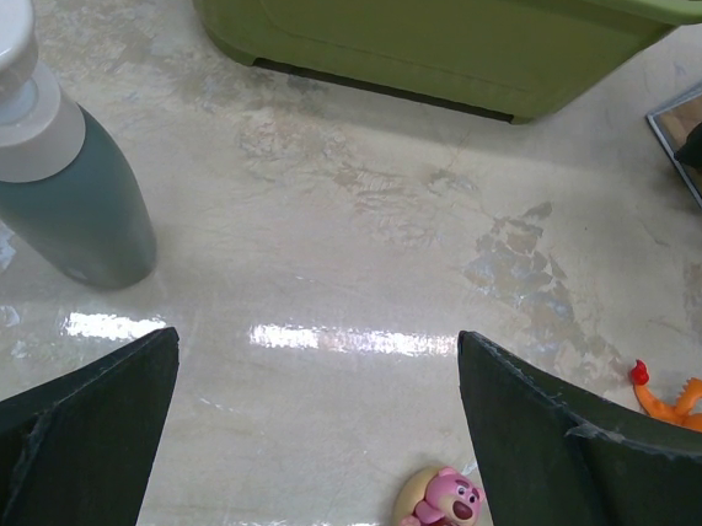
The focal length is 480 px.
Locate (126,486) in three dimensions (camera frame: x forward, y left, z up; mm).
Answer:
(111, 53, -53)

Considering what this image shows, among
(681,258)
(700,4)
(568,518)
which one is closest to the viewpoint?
(568,518)

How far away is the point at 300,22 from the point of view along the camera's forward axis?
326mm

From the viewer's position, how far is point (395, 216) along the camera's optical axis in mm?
386

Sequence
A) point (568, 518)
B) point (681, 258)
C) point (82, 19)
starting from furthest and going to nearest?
point (681, 258), point (82, 19), point (568, 518)

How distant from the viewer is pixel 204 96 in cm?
37.0

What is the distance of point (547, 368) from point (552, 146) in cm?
20.7

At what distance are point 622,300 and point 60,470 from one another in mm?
449

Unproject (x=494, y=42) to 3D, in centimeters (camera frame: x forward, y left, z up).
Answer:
(33.0, -9.9, 15.2)

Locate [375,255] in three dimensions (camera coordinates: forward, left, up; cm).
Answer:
(37.2, -1.9, 0.6)

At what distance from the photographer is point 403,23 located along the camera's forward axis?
31.9cm

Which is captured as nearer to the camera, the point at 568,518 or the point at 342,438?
the point at 568,518

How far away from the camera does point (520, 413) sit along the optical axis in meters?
0.098

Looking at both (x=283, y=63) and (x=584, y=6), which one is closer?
(x=584, y=6)

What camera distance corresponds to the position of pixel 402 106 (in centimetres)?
41.7

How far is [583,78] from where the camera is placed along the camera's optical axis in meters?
0.363

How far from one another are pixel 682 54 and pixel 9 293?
689 mm

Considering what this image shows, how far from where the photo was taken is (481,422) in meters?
0.123

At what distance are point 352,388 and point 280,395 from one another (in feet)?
0.166

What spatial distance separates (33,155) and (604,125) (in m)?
0.488

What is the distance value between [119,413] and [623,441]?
0.329 feet

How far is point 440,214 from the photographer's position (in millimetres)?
398

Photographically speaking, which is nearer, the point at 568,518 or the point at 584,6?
the point at 568,518
